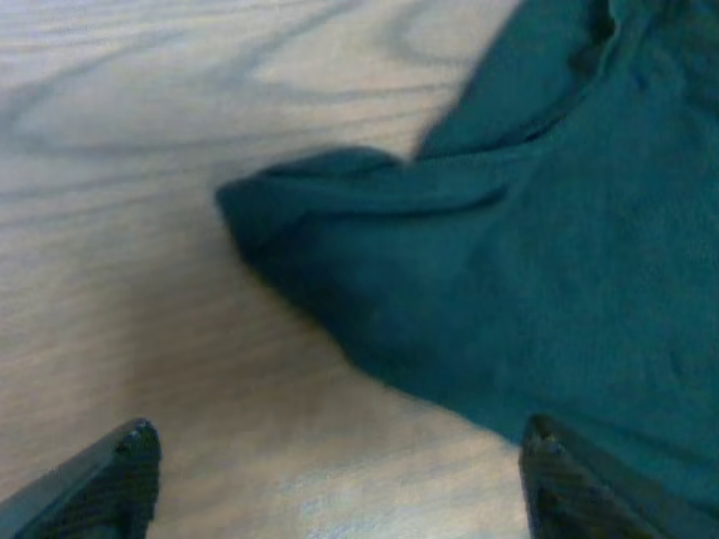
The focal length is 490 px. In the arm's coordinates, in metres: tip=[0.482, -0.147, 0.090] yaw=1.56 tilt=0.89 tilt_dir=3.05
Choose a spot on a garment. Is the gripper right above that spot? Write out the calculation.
Garment: pixel (547, 270)
Going straight down, the gripper lands at: (303, 465)
Gap right in the picture ≈ 0.106 m
Gap up in the picture ≈ 0.082 m
Picture right, in the arm's axes = (cos(yaw), sin(yaw)) = (cos(1.56), sin(1.56)) = (0.011, 1.000)
Picture up, in the arm's axes = (-sin(yaw), cos(yaw)) = (-1.000, 0.011)
Move = gap right · picture right + gap up · picture up = 0.106 · (0.011, 1.000) + 0.082 · (-1.000, 0.011) = (-0.081, 0.107) m
Target = tip + move = (0.482, -0.147) + (-0.081, 0.107) = (0.401, -0.040) m
Distance to move = √((-0.081)² + 0.107²) = 0.134 m
Lined up (within 0.02 m)? 0.134 ≥ 0.02, so no
